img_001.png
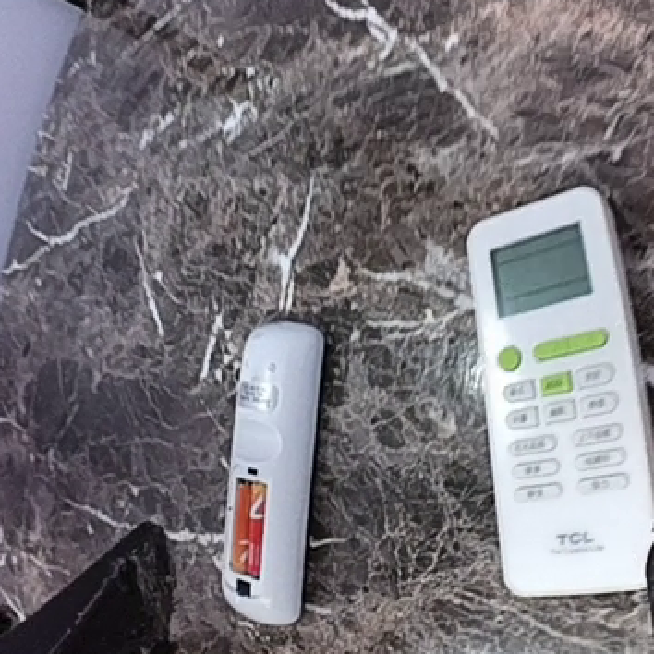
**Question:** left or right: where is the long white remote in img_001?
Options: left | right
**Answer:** right

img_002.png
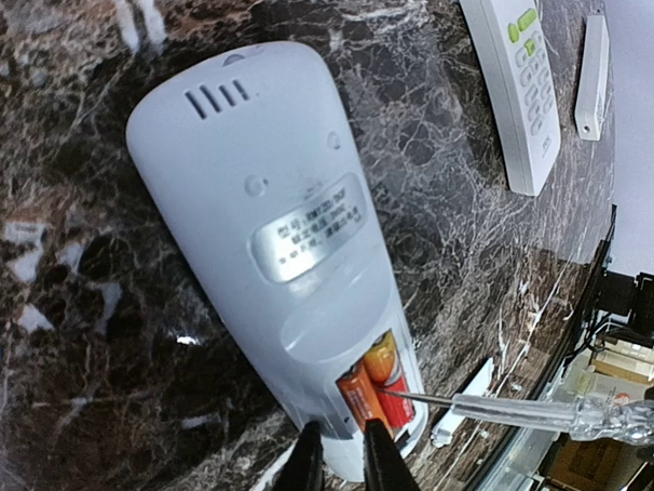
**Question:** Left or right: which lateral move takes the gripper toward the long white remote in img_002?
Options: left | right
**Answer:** right

